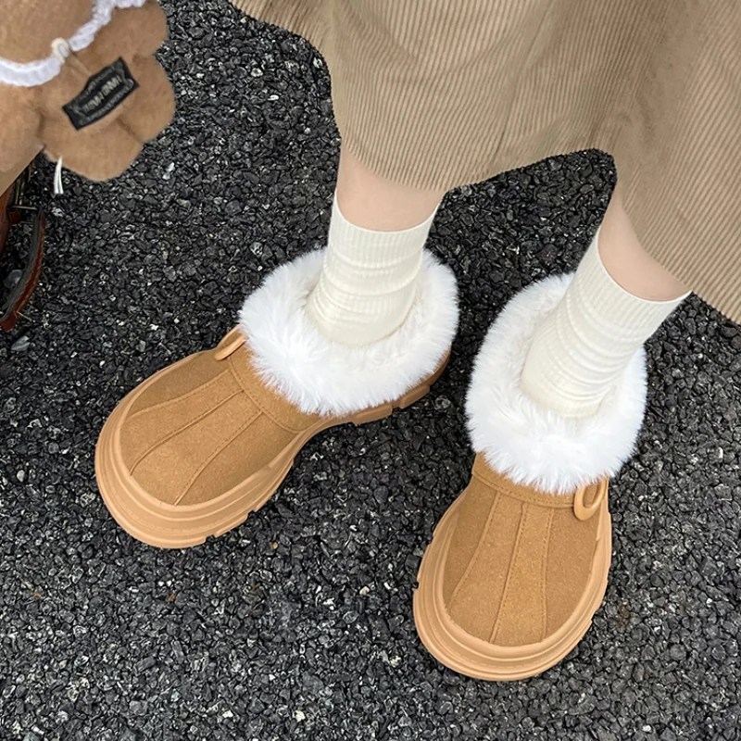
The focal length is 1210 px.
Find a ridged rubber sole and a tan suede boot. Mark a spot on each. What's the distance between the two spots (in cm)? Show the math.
Ridged rubber sole: at (220, 508), depth ≈ 80.0 cm
Tan suede boot: at (525, 515), depth ≈ 75.9 cm
Offset across the image ≈ 19.7 cm
Depth offset = 80.0 − 75.9 = 4.1 cm
Total distance = √(offset across the image² + depth offset²) = √(19.7² + 4.1²) = 20.1 cm
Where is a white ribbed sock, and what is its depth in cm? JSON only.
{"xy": [588, 339], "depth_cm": 68.2}
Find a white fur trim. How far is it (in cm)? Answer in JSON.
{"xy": [540, 427], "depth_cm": 73.0}
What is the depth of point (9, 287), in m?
0.861
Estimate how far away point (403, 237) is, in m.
0.671
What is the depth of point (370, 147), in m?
0.607
